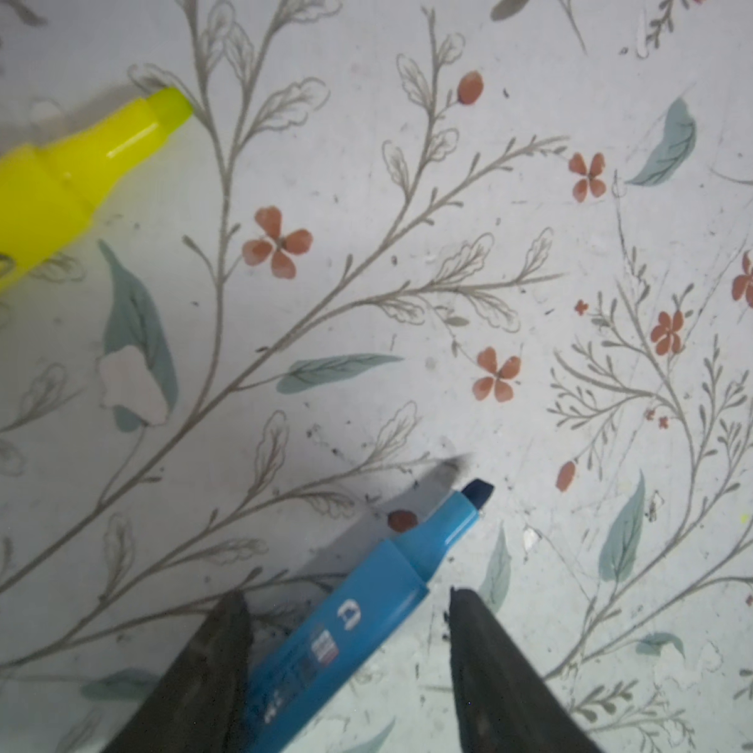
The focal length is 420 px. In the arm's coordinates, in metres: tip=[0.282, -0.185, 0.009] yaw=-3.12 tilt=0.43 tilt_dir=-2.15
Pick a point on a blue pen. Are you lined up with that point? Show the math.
Blue pen: at (359, 612)
Spot straight below the gripper: (351, 615)
Gap right in the picture ≈ 0.001 m
Gap up in the picture ≈ 0.002 m
Picture right, in the arm's axes = (cos(yaw), sin(yaw)) = (cos(-3.12), sin(-3.12)) = (-1.000, -0.022)
Picture up, in the arm's axes = (-sin(yaw), cos(yaw)) = (0.022, -1.000)
Move = gap right · picture right + gap up · picture up = 0.001 · (-1.000, -0.022) + 0.002 · (0.022, -1.000) = (-0.001, -0.002) m
New position = tip + move = (0.282, -0.185) + (-0.001, -0.002) = (0.281, -0.187) m
Distance to move = √((-0.001)² + (-0.002)²) = 0.002 m
Lined up (within 0.02 m)? 0.002 < 0.02, so yes
